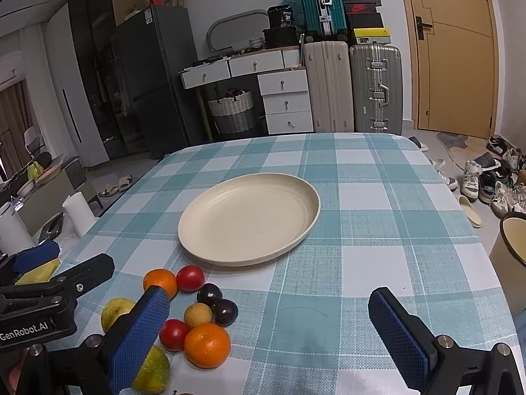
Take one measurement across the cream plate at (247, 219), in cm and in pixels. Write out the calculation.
Real size ~ 17.8 cm
Edges: (178, 236), (320, 203)
Size in pixels = sqrt((320 - 178)**2 + (236 - 203)**2) = 146 px
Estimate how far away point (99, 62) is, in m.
1.59
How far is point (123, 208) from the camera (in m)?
0.46
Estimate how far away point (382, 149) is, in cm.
42.8
